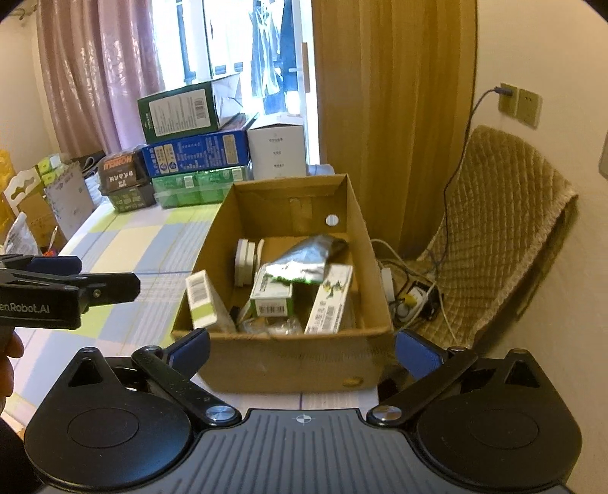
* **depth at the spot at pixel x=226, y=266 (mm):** 440
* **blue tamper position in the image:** No blue tamper in view
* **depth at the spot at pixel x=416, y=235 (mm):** 1044
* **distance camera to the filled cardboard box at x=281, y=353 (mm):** 266
